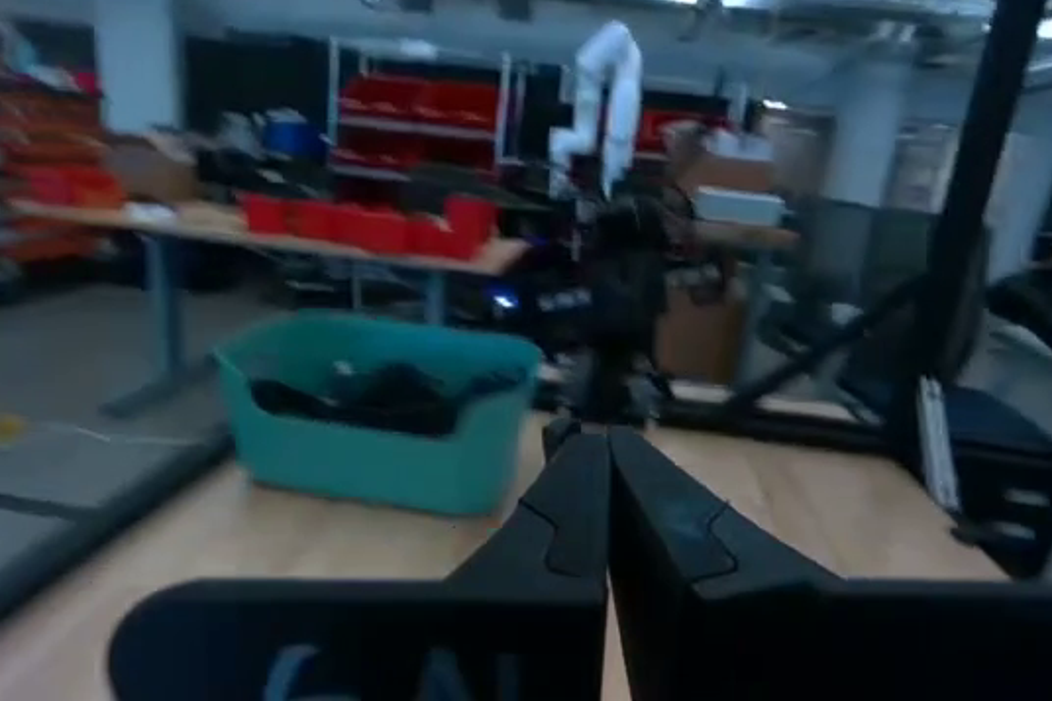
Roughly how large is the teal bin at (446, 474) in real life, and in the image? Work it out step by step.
True size ≈ 25.0 cm
Edges: (223, 391), (519, 430)
Size in pixels = √((519 - 223)² + (430 - 391)²) = 299 px
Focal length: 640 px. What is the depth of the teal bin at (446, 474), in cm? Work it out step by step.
Depth = focal length · true size / size in pixels = 640 · 25.0 / 299 = 53.5 cm
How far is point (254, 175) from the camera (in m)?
3.10
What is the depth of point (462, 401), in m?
0.58
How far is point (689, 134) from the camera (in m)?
2.37
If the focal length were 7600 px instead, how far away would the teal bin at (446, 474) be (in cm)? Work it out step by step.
Depth = focal length · true size / size in pixels = 7600 · 25.0 / 299 = 635.5 cm
